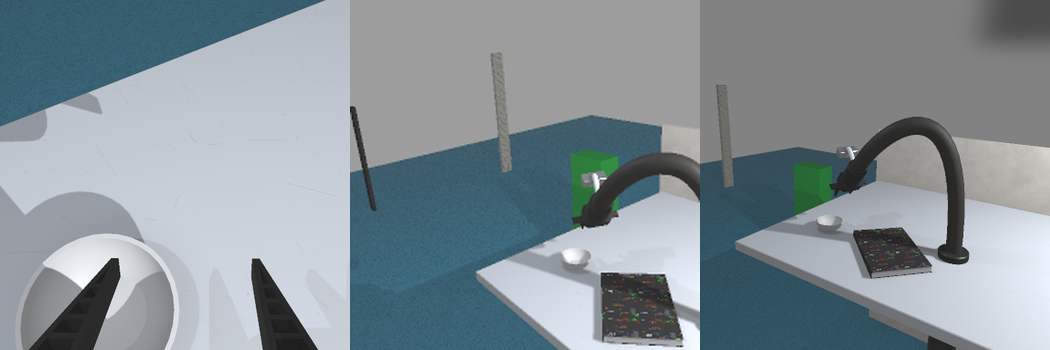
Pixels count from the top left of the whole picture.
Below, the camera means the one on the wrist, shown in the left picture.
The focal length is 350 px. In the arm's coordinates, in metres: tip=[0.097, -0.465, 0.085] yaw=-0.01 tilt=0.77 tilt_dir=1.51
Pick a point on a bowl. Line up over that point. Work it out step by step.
Bowl: at (131, 306)
Going straight down, the gripper lands at: (188, 290)
Offset right in the picture ≈ -0.037 m
Offset up in the picture ≈ -0.010 m
Picture right, in the arm's axes = (cos(yaw), sin(yaw)) = (cos(-0.01), sin(-0.01)) = (1.000, -0.010)
Picture up, in the arm's axes = (-sin(yaw), cos(yaw)) = (0.010, 1.000)
Move = offset right × picture right + offset up × picture up = -0.037 × (1.000, -0.010) + (-0.010) × (0.010, 1.000) = (-0.037, -0.010) m
Target = tip + move = (0.097, -0.465) + (-0.037, -0.010) = (0.060, -0.475) m
Length of the move = √((-0.037)² + (-0.010)²) = 0.038 m
Lined up before moving (within 0.02 m)? 0.038 ≥ 0.02, so no
